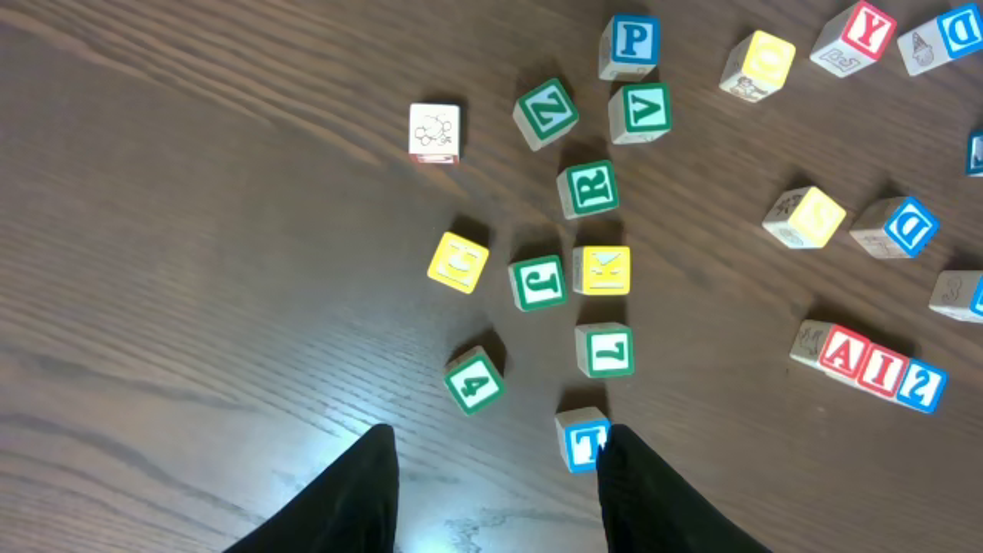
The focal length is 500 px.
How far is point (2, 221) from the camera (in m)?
0.32
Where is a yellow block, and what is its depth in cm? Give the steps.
Pixel: (455, 266)
Edge pixels: (449, 286), (467, 240)
Span in pixels = √((467 - 449)² + (286 - 240)²) = 49 px
Real span ≈ 3.0 cm
Distance from the camera = focal length × real span / span in pixels = 500 × 3.0 / 49 = 30.6 cm
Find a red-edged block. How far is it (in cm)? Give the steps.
Pixel: (885, 363)
Edge pixels: (874, 393), (891, 351)
Span in pixels = √((891 - 874)² + (393 - 351)²) = 45 px
Real span ≈ 3.0 cm
Distance from the camera = focal length × real span / span in pixels = 500 × 3.0 / 45 = 33.3 cm
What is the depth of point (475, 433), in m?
0.34
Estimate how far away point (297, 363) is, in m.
0.33
